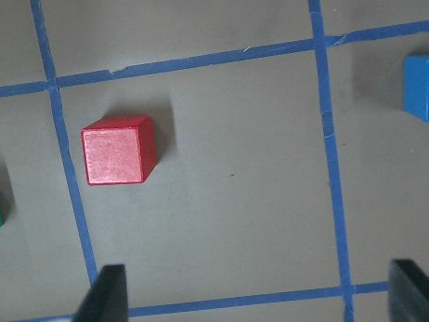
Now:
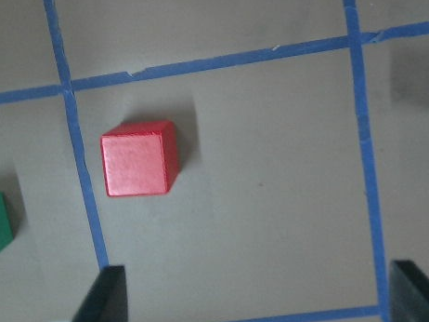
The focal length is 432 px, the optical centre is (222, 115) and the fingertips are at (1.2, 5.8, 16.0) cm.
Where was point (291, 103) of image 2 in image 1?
[261, 101]
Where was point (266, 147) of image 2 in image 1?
[237, 141]
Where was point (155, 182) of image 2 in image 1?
[132, 172]
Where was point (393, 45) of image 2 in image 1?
[355, 48]
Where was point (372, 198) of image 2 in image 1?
[335, 189]
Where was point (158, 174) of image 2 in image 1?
[134, 165]
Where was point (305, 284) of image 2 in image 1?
[274, 267]
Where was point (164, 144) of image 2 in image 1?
[141, 137]
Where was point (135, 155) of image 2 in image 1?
[113, 147]
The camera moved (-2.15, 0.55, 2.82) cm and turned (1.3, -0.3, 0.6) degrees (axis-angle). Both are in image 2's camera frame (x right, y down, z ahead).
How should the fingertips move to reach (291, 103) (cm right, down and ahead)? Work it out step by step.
In image 1: (261, 101)
Lens distortion: small
Without the rotation = (261, 101) rotated by (-1.3, 0.3, -0.6) degrees = (263, 110)
Shift in x = 263 - 291 = -28 px
Pixels from centre = 263 - 222 = 41 px
Depth = (focal length * move right - pixels from centre * move ahead) / shift = (432 * (-2.15) - 41 * 2.82) / (-28) = (-928.8 - 115.62) / (-28) = -1044.42 / (-28) = 37.3 cm
Right of the camera = (x - centre x) * depth / focal length = (291 - 222) * 37.3 / 432 = 6.0 cm
Down from the camera = (y - centre y) * depth / focal length = (103 - 115) * 37.3 / 432 = -1.0 cm
From the fingertips = (right, down, depth) - fingertips = (6.0, -1.0, 37.3) - (1.2, 5.8, 16.0) = (4.8, -6.8, 21.3) cm
Would closing now pinch that exact spot? no
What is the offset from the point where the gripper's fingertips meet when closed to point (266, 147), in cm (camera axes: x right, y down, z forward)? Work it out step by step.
In image 1: (237, 141)
Lens distortion: small
Without the rotation = (237, 141) rotated by (-1.3, 0.3, -0.6) degrees = (240, 151)
Shift in x = 240 - 266 = -26 px
Pixels from centre = 240 - 222 = 18 px
Depth = (focal length * move right - pixels from centre * move ahead) / shift = (432 * (-2.15) - 18 * 2.82) / (-26) = (-928.8 - 50.76) / (-26) = -979.56 / (-26) = 37.7 cm
Right of the camera = (x - centre x) * depth / focal length = (266 - 222) * 37.7 / 432 = 3.8 cm
Down from the camera = (y - centre y) * depth / focal length = (147 - 115) * 37.7 / 432 = 2.8 cm
From the fingertips = (right, down, depth) - fingertips = (3.8, 2.8, 37.7) - (1.2, 5.8, 16.0) = (2.6, -3.0, 21.7) cm
Would closing now pinch that exact spot? no
